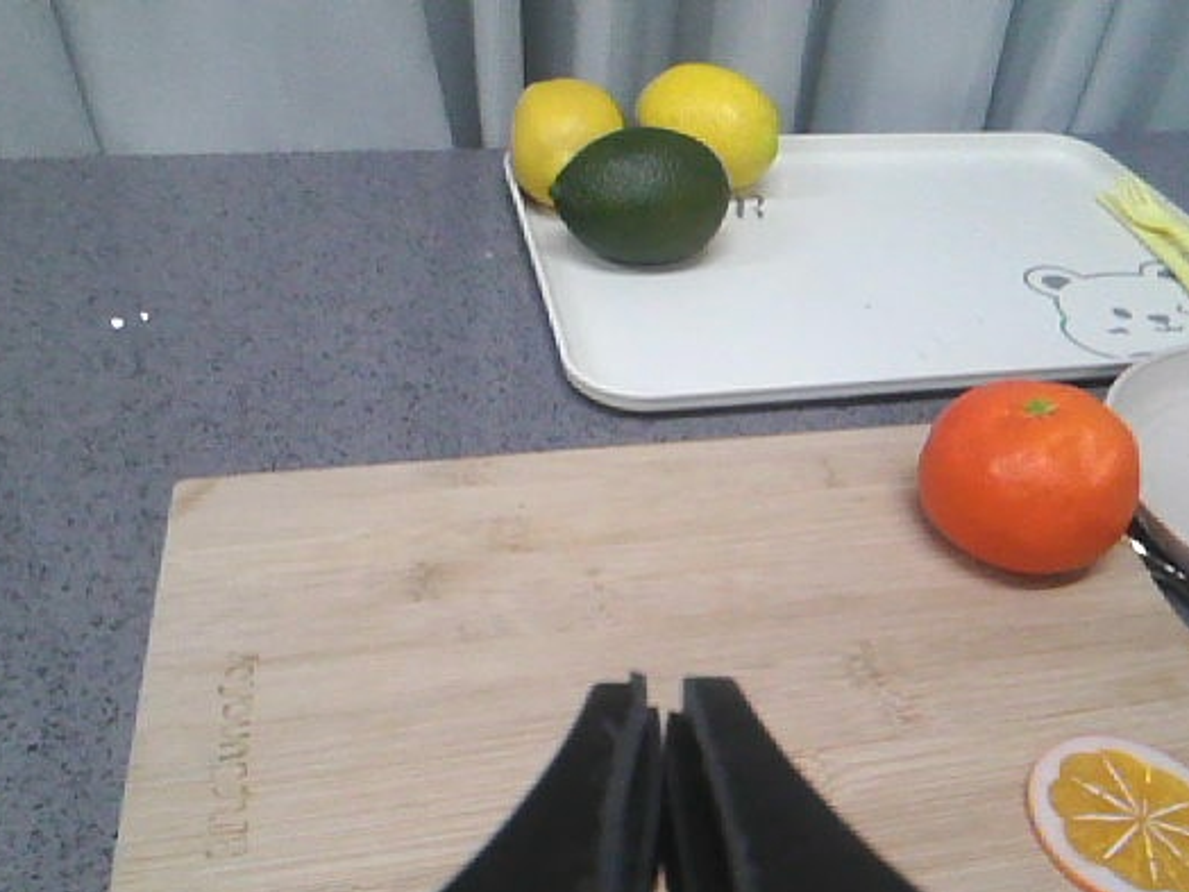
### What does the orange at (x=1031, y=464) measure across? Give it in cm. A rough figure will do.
It's about 7 cm across.

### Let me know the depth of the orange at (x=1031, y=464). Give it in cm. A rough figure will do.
It's roughly 36 cm from the lens.

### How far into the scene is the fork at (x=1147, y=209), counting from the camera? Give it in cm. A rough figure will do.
Close to 64 cm.

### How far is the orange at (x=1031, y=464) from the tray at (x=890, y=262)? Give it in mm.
That's roughly 254 mm.

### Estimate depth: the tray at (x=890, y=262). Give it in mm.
Around 583 mm.

